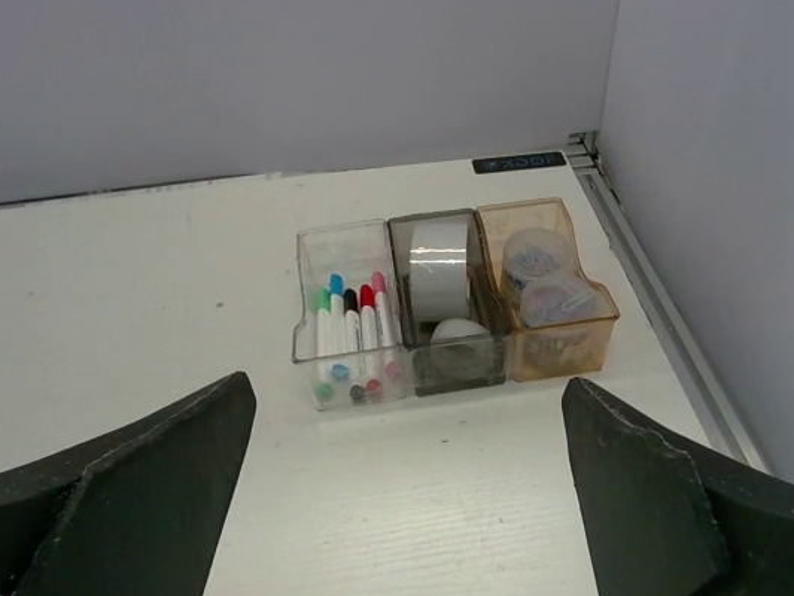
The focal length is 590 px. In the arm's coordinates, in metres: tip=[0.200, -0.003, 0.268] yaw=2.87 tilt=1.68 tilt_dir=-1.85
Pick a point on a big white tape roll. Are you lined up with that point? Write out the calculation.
Big white tape roll: at (438, 246)
Where the gripper would land if lowered vertically: below the image
Offset right in the image ~ -0.003 m
Offset up in the image ~ 0.280 m
Image right, in the arm's axes = (cos(yaw), sin(yaw)) = (cos(2.87), sin(2.87)) = (-0.963, 0.268)
Image up, in the arm's axes = (-sin(yaw), cos(yaw)) = (-0.268, -0.963)
Move = offset right * image right + offset up * image up = -0.003 * (-0.963, 0.268) + 0.280 * (-0.268, -0.963) = (-0.072, -0.270) m
New position = tip + move = (0.200, -0.003) + (-0.072, -0.270) = (0.128, -0.273) m
Length of the move = sqrt((-0.072)**2 + (-0.270)**2) = 0.279 m
Lined up (within 0.02 m)? 0.279 >= 0.02, so no
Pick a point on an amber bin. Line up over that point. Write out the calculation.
Amber bin: at (571, 347)
Where the gripper would land if lowered vertically: below the image
Offset right in the image ~ 0.095 m
Offset up in the image ~ 0.212 m
Image right, in the arm's axes = (cos(yaw), sin(yaw)) = (cos(2.87), sin(2.87)) = (-0.963, 0.268)
Image up, in the arm's axes = (-sin(yaw), cos(yaw)) = (-0.268, -0.963)
Move = offset right * image right + offset up * image up = 0.095 * (-0.963, 0.268) + 0.212 * (-0.268, -0.963) = (-0.148, -0.179) m
New position = tip + move = (0.200, -0.003) + (-0.148, -0.179) = (0.052, -0.182) m
Length of the move = sqrt((-0.148)**2 + (-0.179)**2) = 0.232 m
Lined up before the move (within 0.02 m)? 0.232 >= 0.02, so no
